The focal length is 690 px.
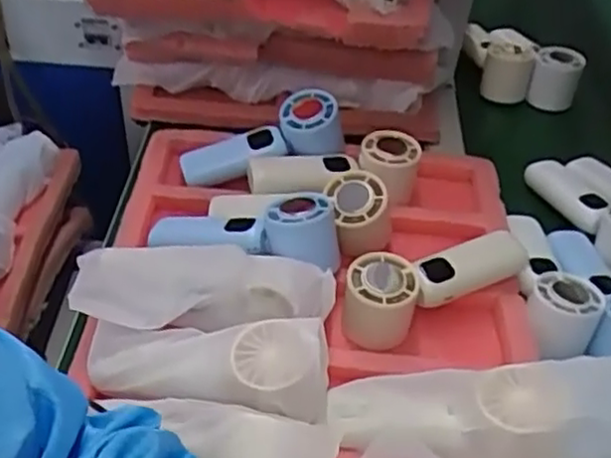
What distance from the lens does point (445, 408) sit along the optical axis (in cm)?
44.2

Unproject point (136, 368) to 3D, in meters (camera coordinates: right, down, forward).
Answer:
(-0.113, 0.093, 0.456)

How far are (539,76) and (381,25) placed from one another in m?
0.305

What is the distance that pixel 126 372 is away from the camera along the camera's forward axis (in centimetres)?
45.6

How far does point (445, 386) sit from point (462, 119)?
53.9 centimetres

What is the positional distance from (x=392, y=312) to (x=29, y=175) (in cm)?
55.8

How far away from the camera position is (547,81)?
33.45 inches

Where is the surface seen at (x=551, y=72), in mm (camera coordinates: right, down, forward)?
(294, -187, 841)

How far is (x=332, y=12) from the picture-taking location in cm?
64.1

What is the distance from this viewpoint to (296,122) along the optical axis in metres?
0.626

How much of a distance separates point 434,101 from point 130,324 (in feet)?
1.588

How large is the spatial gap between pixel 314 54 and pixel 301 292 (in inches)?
12.57

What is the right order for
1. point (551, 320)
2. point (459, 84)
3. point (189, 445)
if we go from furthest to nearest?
point (459, 84) → point (551, 320) → point (189, 445)

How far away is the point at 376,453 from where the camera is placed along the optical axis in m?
0.443

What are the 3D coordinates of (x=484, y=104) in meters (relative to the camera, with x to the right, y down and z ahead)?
(0.222, -0.154, 0.870)

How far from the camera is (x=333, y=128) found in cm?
63.9

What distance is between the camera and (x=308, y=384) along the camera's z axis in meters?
0.423

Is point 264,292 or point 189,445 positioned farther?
point 264,292

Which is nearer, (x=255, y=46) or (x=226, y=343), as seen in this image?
(x=226, y=343)

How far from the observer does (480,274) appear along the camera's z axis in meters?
0.564

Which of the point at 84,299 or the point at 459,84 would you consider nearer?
the point at 84,299

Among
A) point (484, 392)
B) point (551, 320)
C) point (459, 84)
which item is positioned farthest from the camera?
point (459, 84)

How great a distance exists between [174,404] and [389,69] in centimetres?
42.8
